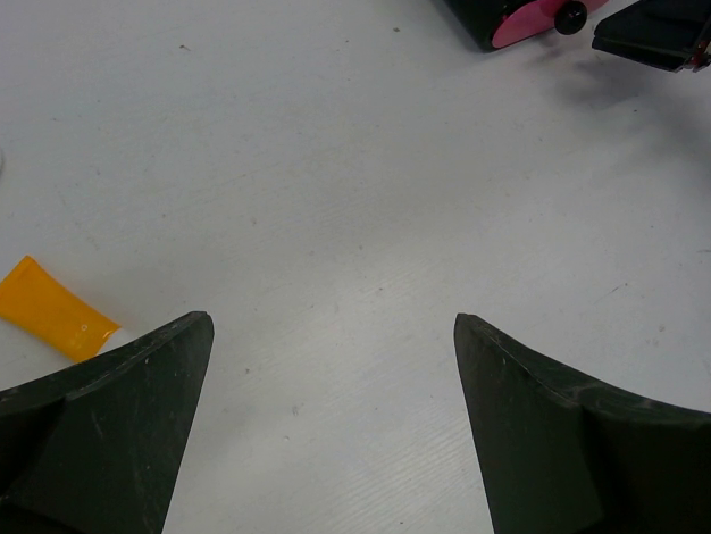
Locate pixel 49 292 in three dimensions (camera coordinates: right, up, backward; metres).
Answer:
(-0.213, -0.018, -0.304)

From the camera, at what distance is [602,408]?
0.070m

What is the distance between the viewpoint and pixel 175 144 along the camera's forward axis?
367 mm

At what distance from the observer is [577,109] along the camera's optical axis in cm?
46.2

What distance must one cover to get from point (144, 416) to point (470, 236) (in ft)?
1.086

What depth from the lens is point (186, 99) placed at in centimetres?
38.2

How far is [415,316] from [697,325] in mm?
268

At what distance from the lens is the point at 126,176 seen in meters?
0.351

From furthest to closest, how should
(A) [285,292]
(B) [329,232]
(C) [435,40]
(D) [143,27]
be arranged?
1. (C) [435,40]
2. (D) [143,27]
3. (B) [329,232]
4. (A) [285,292]

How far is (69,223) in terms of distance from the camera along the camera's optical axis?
0.331 metres

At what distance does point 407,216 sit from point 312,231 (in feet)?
0.272

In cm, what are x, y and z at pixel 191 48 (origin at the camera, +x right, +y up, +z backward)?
(-14.8, 19.7, -39.9)

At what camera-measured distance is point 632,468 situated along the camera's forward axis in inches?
2.22

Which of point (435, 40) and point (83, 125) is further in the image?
point (435, 40)

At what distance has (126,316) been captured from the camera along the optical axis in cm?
31.8

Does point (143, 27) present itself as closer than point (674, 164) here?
Yes

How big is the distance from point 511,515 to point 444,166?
0.347 m
